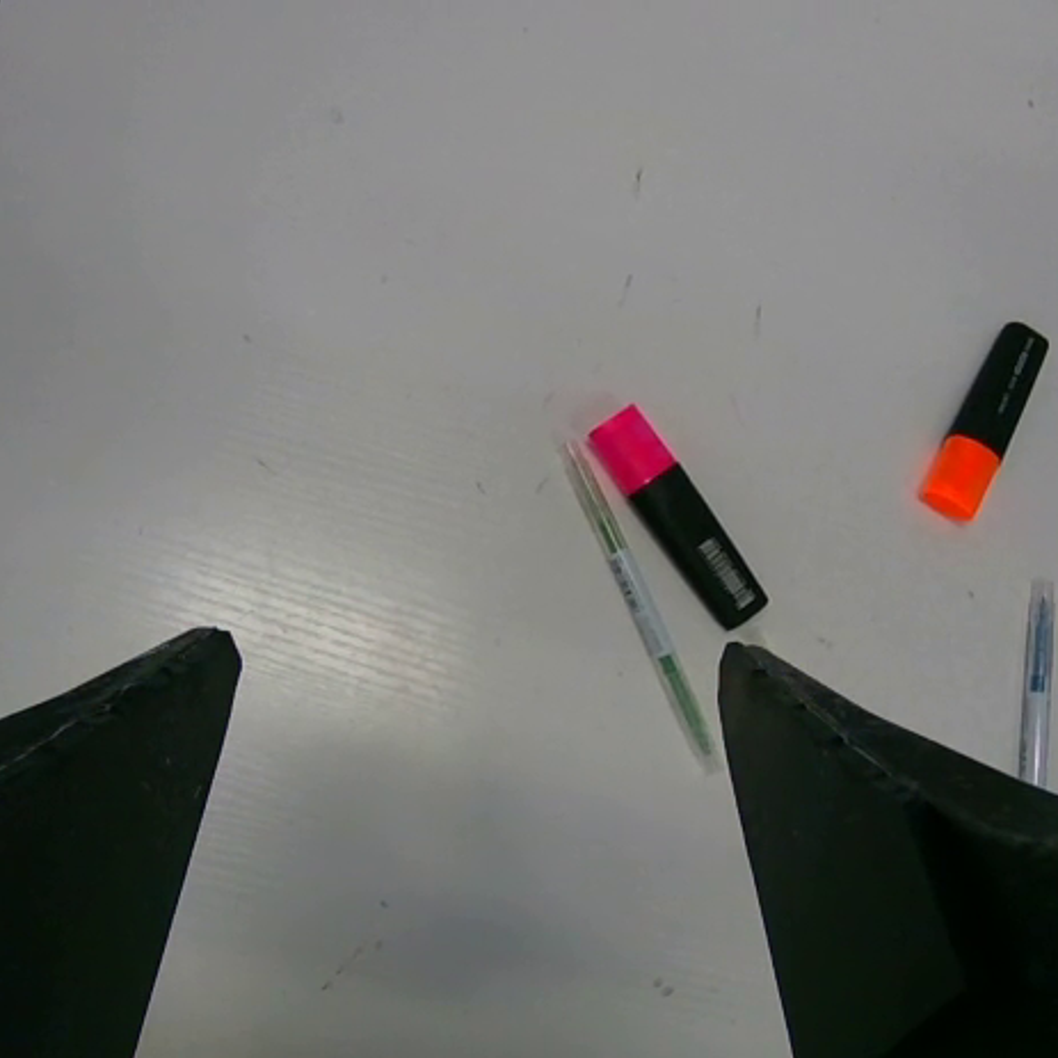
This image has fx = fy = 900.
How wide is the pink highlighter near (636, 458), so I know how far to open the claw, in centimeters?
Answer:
About 2.6 centimeters.
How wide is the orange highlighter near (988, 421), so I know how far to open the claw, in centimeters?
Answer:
About 2.6 centimeters.
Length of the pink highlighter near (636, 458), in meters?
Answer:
About 0.103 meters.
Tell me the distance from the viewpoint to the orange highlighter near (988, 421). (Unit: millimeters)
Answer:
About 409 millimeters.
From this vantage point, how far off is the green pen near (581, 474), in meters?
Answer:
About 0.389 meters.
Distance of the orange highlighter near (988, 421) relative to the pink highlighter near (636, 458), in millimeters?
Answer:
About 170 millimeters.
